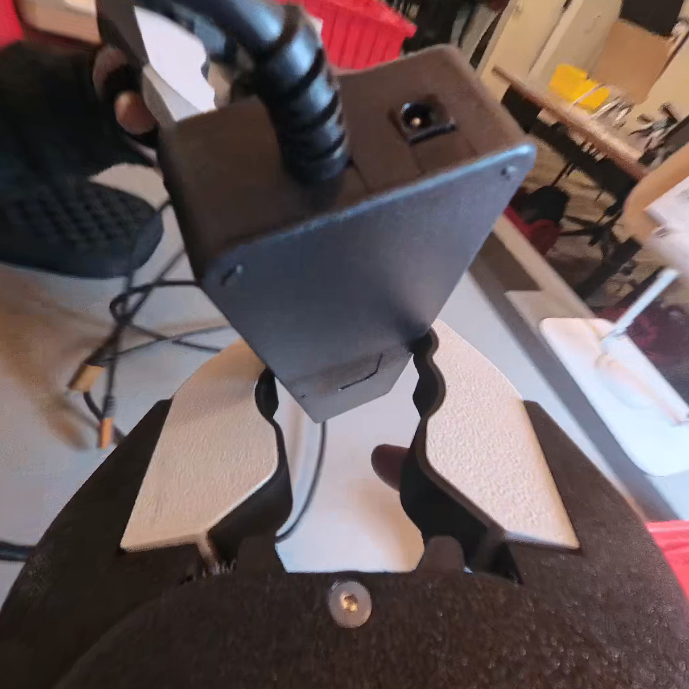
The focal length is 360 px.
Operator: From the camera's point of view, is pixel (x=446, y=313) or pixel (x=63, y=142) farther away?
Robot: pixel (x=446, y=313)
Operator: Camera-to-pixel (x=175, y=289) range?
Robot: about 346 mm
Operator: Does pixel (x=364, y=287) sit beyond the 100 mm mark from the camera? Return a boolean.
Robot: false
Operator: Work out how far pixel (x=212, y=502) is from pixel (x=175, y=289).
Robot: about 322 mm
